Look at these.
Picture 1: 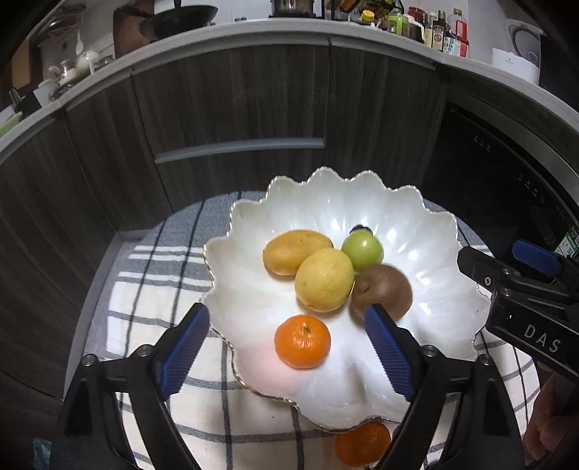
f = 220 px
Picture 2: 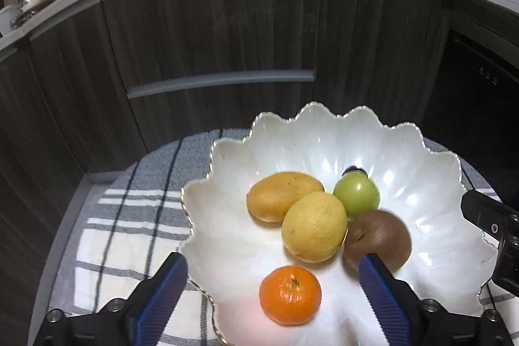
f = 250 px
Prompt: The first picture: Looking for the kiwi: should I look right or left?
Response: Right

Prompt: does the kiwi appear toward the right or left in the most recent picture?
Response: Right

